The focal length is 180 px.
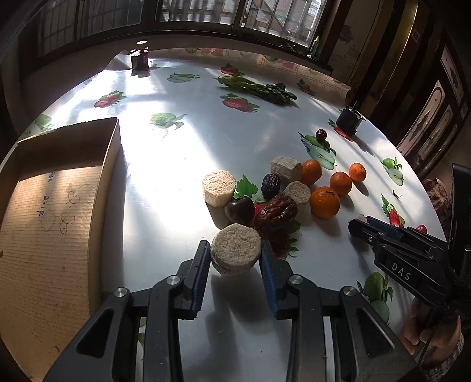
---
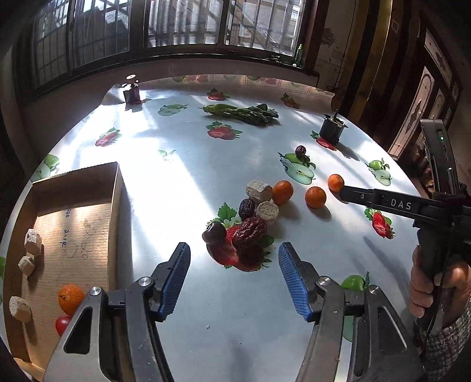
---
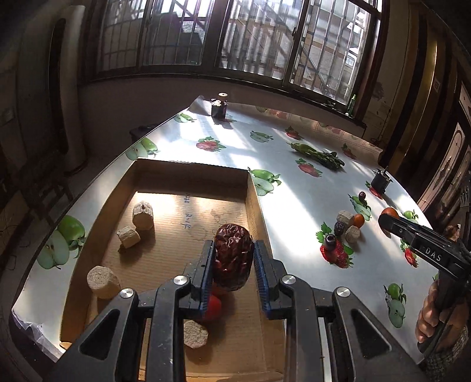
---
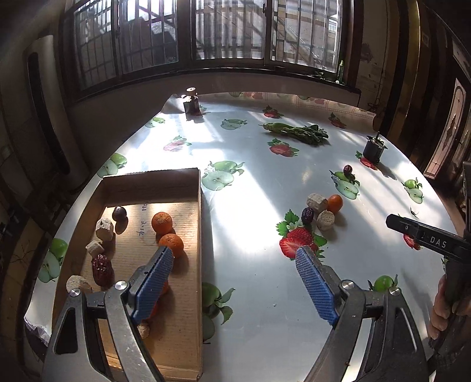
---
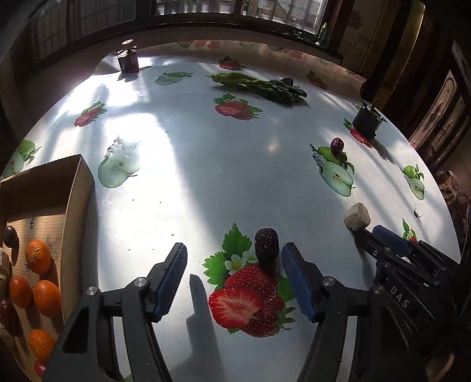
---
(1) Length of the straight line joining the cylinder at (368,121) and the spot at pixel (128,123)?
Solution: approx. 0.44 m
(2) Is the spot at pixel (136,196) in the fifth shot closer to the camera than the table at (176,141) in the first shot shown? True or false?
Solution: true
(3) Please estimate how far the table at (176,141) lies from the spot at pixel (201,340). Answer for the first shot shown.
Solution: approx. 0.21 m
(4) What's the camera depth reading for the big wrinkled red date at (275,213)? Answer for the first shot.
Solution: approx. 0.15 m
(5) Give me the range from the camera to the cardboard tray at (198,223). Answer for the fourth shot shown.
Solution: approx. 0.22 m
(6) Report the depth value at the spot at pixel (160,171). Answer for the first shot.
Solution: approx. 0.18 m
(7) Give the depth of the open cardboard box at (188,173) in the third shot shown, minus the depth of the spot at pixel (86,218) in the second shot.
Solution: 0.11 m
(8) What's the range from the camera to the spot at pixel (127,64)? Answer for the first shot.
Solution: approx. 0.39 m
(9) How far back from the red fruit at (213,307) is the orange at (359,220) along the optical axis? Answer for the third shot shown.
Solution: approx. 0.14 m
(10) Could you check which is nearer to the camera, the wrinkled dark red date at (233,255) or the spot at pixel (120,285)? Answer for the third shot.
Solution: the wrinkled dark red date at (233,255)
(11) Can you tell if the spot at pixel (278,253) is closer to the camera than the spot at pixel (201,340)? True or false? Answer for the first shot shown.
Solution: false
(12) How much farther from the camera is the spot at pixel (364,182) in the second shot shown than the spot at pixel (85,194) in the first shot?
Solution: 0.19 m
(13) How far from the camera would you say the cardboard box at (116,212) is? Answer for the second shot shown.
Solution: approx. 0.19 m
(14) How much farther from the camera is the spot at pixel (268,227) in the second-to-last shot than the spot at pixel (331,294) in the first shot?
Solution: 0.19 m
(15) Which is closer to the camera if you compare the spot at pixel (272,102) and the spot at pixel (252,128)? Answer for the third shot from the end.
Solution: the spot at pixel (252,128)
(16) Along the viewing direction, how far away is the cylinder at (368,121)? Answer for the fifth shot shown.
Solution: approx. 0.28 m
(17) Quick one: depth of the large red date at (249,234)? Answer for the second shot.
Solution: approx. 0.19 m
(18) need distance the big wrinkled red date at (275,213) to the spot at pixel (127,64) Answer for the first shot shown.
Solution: approx. 0.64 m
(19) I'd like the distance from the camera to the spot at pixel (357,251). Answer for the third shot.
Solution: approx. 0.26 m
